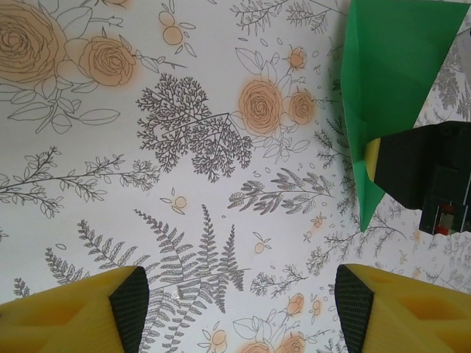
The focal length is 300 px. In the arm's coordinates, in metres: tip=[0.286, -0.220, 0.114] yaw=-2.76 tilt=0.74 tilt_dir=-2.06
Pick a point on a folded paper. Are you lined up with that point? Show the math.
Folded paper: pixel (388, 59)
Where the gripper would land, going straight down: (142, 227)
Offset right in the picture ≈ 0.195 m
Offset up in the picture ≈ 0.123 m
Picture right, in the arm's axes = (cos(yaw), sin(yaw)) = (cos(-2.76), sin(-2.76)) = (-0.928, -0.372)
Picture up, in the arm's axes = (-sin(yaw), cos(yaw)) = (0.372, -0.928)
Move = offset right × picture right + offset up × picture up = 0.195 × (-0.928, -0.372) + 0.123 × (0.372, -0.928) = (-0.135, -0.187) m
Goal = tip + move = (0.286, -0.220) + (-0.135, -0.187) = (0.151, -0.407) m
Length of the move = √((-0.135)² + (-0.187)²) = 0.231 m
Lined up (within 0.02 m)? 0.231 ≥ 0.02, so no
